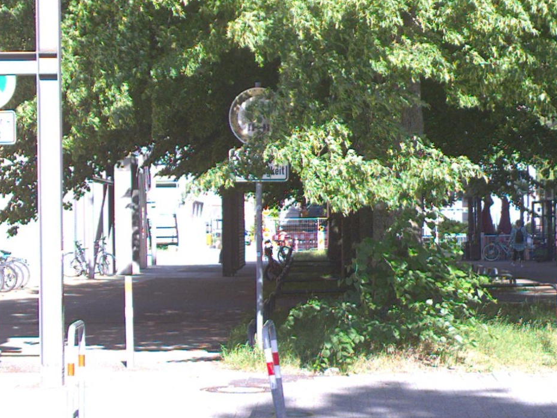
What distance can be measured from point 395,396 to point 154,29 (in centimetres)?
552

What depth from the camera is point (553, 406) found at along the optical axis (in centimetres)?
1764

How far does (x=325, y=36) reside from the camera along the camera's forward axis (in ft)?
58.0

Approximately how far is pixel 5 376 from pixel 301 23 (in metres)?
4.80

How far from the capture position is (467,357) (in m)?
20.8

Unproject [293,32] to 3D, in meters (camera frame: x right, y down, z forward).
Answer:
(0.13, -1.53, 18.07)

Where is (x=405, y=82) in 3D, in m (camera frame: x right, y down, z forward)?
(1.31, -1.30, 21.30)

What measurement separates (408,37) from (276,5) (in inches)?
76.2

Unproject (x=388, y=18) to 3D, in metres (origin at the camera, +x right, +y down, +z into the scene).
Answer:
(0.93, -1.60, 17.45)

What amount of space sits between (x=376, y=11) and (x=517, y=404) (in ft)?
11.8

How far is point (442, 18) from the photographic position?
1777 cm

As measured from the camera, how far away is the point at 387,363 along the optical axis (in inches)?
817

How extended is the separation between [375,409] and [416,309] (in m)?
4.02

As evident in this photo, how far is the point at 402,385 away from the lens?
19209mm

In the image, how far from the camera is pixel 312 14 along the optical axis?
57.0ft

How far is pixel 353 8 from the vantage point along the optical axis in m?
17.6

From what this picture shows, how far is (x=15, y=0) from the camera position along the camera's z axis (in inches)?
1046

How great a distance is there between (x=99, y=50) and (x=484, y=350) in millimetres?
5237
